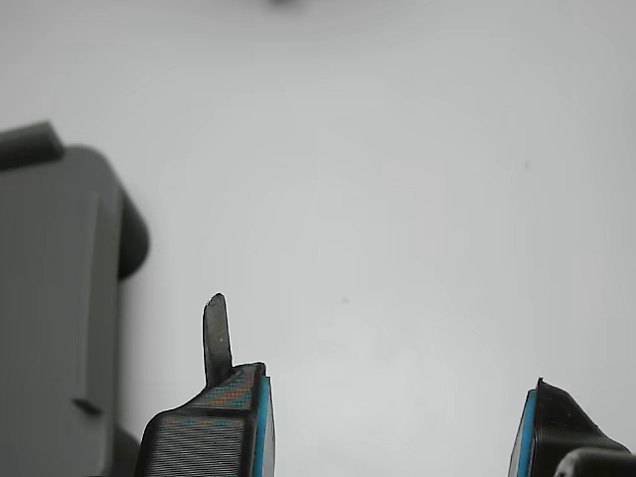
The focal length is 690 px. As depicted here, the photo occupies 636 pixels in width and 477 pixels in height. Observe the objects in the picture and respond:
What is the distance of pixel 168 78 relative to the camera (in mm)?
394

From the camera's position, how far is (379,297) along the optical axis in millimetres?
321

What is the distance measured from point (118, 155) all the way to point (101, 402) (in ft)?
0.558

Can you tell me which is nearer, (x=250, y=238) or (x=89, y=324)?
(x=89, y=324)

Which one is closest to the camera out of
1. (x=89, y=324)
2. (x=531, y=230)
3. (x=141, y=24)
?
(x=89, y=324)

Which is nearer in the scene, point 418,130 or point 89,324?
point 89,324

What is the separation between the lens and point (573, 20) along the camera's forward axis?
1.281 feet

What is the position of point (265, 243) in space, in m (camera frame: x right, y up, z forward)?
(-0.031, 0.005, 0.338)

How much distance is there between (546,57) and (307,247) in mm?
187

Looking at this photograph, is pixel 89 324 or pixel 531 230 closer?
pixel 89 324

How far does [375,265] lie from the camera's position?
1.077 feet

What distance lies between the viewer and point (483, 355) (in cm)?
30.4

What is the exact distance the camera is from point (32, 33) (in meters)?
0.434

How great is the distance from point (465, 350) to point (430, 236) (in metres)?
0.060

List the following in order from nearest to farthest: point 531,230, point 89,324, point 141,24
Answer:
1. point 89,324
2. point 531,230
3. point 141,24

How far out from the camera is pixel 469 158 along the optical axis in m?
0.350

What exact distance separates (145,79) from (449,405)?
262 millimetres

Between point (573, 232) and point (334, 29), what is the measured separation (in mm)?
189

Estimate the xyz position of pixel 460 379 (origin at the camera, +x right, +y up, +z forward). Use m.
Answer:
(0.059, -0.056, 0.300)

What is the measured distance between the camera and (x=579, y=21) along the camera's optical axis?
0.390 meters

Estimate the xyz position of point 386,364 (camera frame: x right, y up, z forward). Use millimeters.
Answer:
(26, -50, 307)

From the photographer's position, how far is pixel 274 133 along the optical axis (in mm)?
368

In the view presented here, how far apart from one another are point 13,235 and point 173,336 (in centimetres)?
9.4
